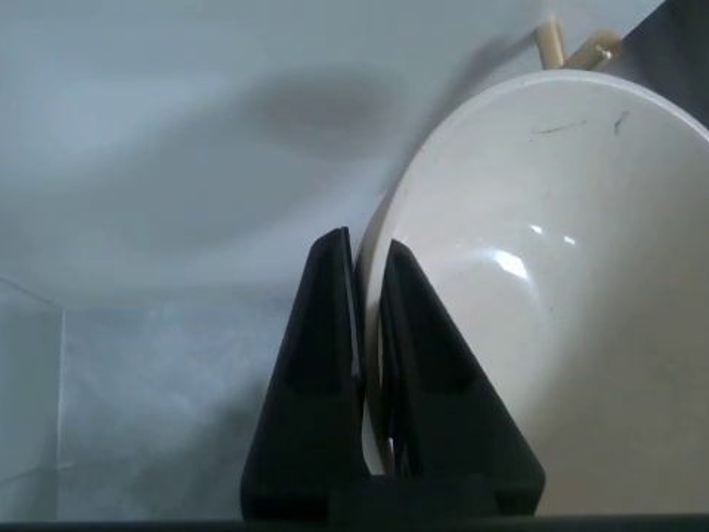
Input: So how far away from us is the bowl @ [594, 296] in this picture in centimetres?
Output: 18.4
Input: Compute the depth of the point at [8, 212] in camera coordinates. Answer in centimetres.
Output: 35.8
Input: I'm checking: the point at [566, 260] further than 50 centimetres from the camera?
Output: No
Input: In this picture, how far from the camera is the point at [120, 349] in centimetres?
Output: 75.8
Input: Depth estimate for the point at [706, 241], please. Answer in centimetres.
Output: 16.8
